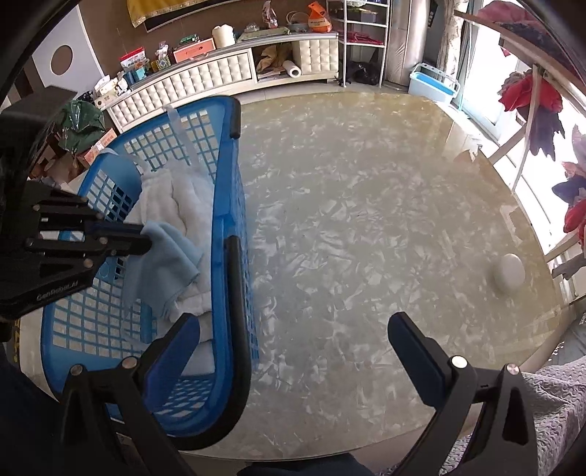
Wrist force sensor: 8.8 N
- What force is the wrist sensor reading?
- 8.8 N
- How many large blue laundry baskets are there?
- There is one large blue laundry basket.
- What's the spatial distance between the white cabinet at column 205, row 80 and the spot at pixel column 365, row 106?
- It comes to 136.2 cm.
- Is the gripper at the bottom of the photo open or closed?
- It's open.
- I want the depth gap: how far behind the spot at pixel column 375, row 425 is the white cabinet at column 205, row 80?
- The white cabinet at column 205, row 80 is farther by 96.2 cm.
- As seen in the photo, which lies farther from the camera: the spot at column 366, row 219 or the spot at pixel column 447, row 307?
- The spot at column 366, row 219 is further away.
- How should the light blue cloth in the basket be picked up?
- Pinch a loose fold of the cloth and lift it slowly so it doesn't snag on the basket.
